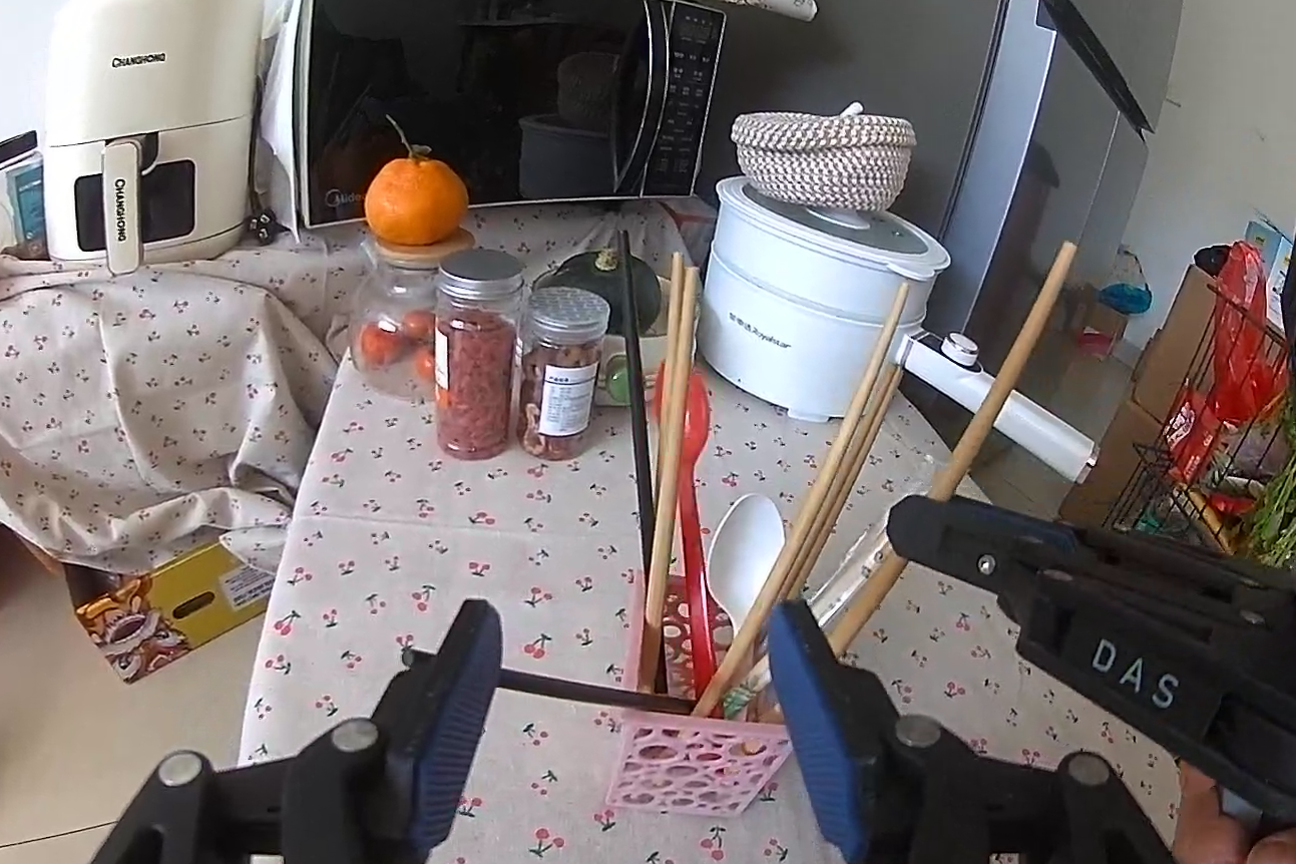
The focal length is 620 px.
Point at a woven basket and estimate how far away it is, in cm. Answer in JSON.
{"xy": [823, 156], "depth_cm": 46.3}
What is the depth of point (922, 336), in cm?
51.4
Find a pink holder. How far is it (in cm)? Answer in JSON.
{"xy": [696, 758], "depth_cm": 22.6}
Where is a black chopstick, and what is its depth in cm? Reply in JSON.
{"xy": [580, 690], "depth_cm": 17.2}
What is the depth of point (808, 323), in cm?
49.7
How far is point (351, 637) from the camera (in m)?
0.311
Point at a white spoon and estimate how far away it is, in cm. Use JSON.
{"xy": [751, 547], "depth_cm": 25.3}
